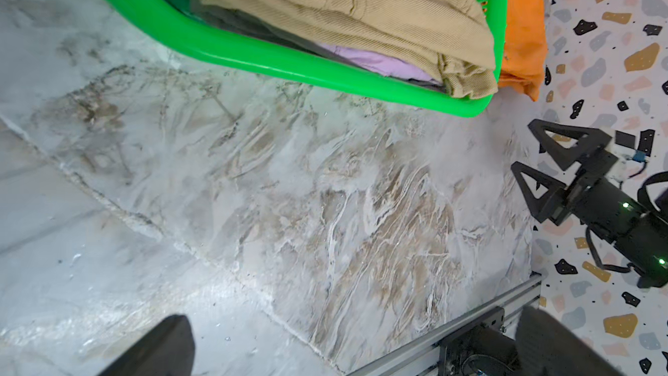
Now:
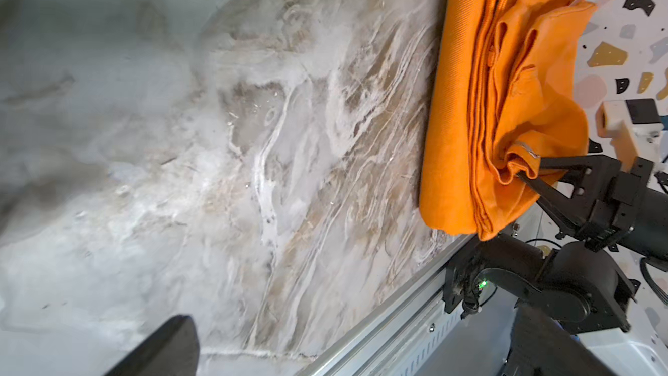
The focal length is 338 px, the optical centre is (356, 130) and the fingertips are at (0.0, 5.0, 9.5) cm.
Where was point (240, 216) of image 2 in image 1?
[319, 255]
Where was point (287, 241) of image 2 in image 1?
[338, 279]
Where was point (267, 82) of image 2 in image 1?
[339, 190]
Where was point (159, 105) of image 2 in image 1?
[300, 195]
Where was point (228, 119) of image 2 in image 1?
[322, 205]
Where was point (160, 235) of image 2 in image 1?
[288, 255]
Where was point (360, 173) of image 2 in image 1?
[379, 248]
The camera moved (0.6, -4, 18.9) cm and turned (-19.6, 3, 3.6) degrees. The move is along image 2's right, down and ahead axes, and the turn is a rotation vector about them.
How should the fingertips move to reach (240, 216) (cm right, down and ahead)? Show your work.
Match in image 1: (319, 255)
Lens distortion: small, but non-square pixels can throw off triangulation
Depth ~ 16.9 cm
Right of the camera ~ -5.8 cm
Down from the camera ~ 4.0 cm
Offset = (right, down, depth) - fingertips = (-5.8, 4.0, 16.9) - (0.0, 5.0, 9.5) = (-5.8, -1.0, 7.4) cm
Between the fingers? no
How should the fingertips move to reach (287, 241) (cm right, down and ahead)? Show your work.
Match in image 1: (338, 279)
Lens distortion: small, but non-square pixels can throw off triangulation
Depth ~ 19.6 cm
Right of the camera ~ -4.0 cm
Down from the camera ~ 6.0 cm
Offset = (right, down, depth) - fingertips = (-4.0, 6.0, 19.6) - (0.0, 5.0, 9.5) = (-4.0, 1.0, 10.1) cm
Between the fingers? no
